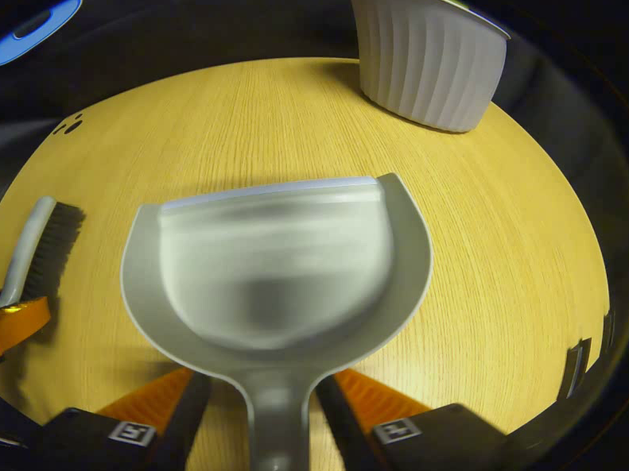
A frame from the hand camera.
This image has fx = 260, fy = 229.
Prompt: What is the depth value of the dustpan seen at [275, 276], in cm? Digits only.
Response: 16.5

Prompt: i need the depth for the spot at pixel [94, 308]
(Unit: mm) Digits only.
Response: 148

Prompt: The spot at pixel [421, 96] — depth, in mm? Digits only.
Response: 231

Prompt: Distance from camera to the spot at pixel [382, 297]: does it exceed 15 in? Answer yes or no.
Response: No.

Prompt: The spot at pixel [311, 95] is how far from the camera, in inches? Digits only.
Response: 12.3

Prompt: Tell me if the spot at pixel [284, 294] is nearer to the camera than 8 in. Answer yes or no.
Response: Yes.

